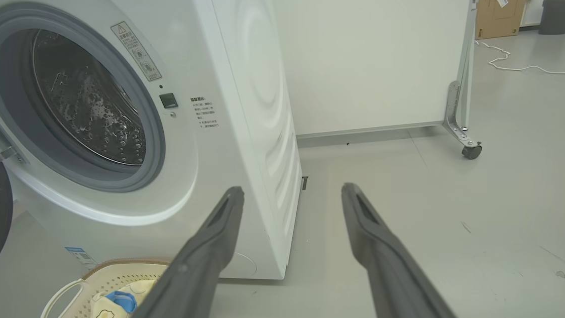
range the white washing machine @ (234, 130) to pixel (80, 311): 53 cm.
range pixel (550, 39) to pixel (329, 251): 269 cm.
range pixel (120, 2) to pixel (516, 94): 163 cm.
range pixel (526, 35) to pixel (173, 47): 298 cm.
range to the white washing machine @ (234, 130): 37 cm.
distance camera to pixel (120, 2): 30 cm.
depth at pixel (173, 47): 32 cm.
